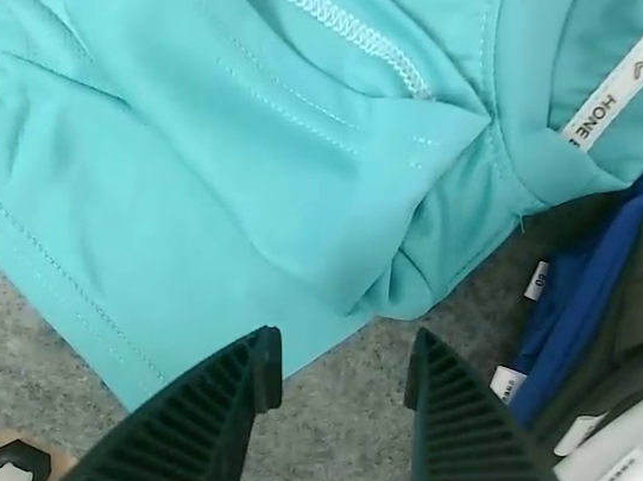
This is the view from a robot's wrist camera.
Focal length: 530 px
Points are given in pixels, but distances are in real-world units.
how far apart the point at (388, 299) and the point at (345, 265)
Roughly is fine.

Around 2 cm.

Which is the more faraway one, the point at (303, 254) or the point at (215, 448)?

The point at (303, 254).

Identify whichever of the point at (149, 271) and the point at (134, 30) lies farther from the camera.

The point at (149, 271).

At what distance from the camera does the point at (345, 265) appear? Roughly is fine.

Around 16 cm.

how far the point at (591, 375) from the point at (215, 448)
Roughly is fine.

Around 12 cm.

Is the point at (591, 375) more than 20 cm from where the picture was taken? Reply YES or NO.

NO.

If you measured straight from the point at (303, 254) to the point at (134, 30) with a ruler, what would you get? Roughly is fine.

Around 8 cm.

